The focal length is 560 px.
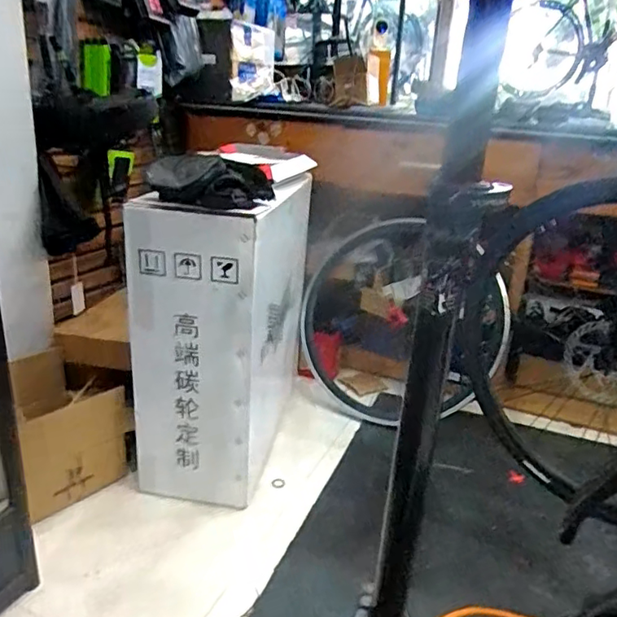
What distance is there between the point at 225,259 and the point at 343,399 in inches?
35.78

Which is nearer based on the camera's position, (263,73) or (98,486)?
(98,486)

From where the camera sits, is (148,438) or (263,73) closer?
(148,438)

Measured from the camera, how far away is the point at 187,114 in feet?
6.225

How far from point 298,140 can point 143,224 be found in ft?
3.013

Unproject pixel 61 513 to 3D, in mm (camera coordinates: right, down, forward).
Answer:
(-554, 459, 1263)

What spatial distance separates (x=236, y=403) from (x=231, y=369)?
0.077 meters

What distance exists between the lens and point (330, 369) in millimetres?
1986

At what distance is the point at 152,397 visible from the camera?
1239 mm

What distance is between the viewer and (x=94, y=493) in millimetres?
1322

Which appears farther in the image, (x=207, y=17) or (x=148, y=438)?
(x=207, y=17)

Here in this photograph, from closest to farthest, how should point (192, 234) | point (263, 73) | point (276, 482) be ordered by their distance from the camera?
point (192, 234) → point (276, 482) → point (263, 73)

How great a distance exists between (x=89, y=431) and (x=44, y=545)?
248mm

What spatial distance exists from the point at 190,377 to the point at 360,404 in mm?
773

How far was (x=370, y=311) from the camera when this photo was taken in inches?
75.21

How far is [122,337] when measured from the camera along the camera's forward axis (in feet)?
4.875

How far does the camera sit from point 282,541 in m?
1.219

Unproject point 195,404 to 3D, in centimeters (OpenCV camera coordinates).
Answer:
(-24.8, 21.0, 123.9)

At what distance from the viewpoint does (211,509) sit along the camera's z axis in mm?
1288

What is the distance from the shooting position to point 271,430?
65.42 inches

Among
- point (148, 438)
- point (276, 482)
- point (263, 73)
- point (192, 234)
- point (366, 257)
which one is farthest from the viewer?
point (263, 73)

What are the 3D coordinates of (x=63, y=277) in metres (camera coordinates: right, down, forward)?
(-0.738, -0.092, 1.694)

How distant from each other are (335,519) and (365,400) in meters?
0.601
